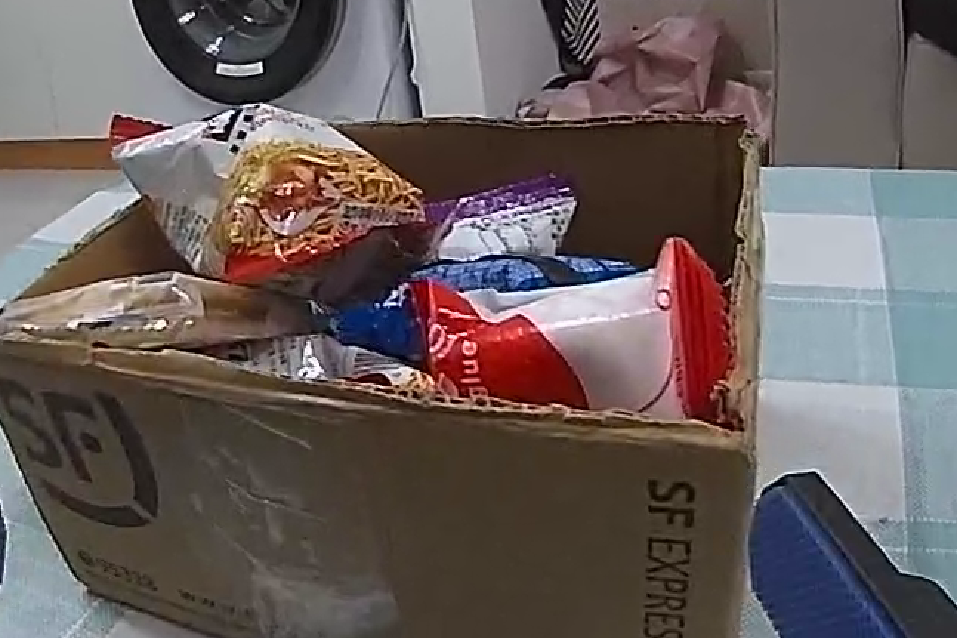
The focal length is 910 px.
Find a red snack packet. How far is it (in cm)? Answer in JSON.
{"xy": [642, 344], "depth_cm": 16.1}
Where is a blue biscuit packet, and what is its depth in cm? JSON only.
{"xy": [388, 324], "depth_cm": 24.0}
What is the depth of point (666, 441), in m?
0.148
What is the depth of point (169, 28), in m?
1.752
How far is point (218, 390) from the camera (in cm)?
18.8
